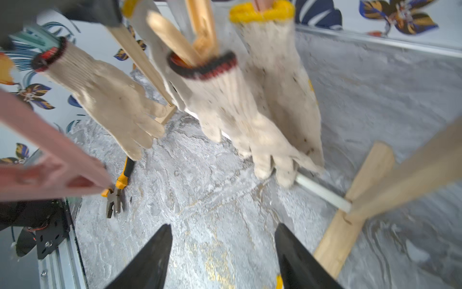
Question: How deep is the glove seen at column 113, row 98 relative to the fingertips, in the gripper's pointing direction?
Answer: Approx. 22.4 centimetres.

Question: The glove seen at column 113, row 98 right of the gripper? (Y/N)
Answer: N

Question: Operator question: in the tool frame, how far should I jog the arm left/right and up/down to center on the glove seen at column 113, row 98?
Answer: Left 19.9 centimetres, up 2.3 centimetres.

